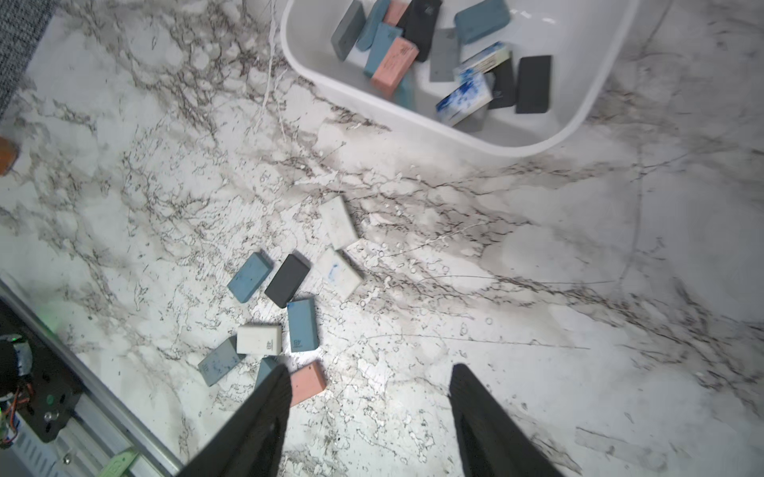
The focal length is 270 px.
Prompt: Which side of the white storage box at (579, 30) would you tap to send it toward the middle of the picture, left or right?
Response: right

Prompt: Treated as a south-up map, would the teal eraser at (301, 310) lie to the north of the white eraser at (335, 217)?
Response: yes

